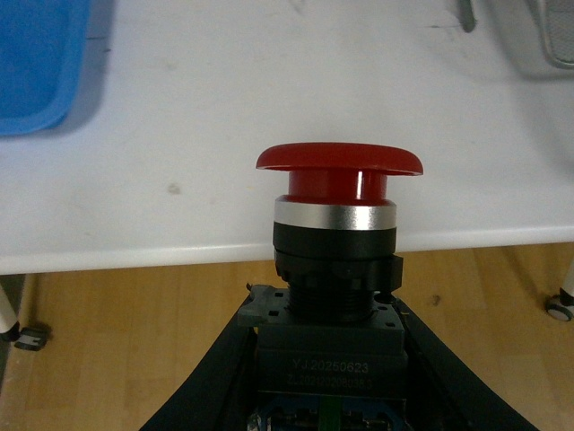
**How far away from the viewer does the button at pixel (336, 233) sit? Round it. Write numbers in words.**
Three inches

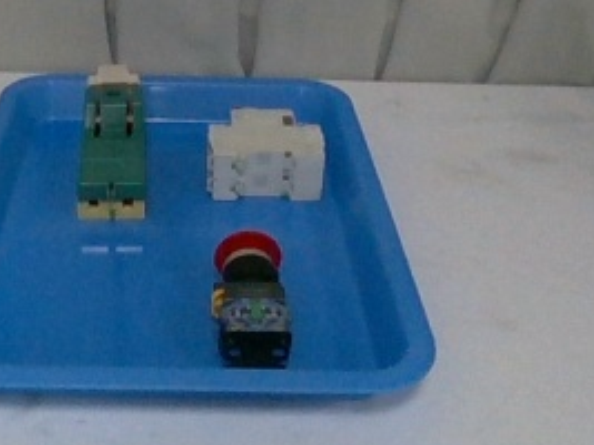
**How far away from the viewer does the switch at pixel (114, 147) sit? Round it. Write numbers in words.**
Twenty-three inches

